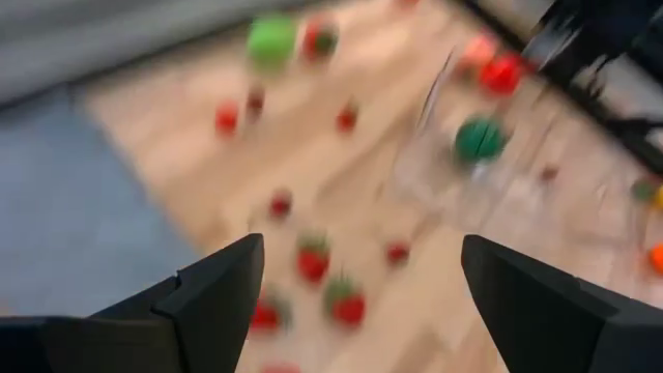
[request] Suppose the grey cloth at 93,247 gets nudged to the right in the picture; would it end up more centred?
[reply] yes
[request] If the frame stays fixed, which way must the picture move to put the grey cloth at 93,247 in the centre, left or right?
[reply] right
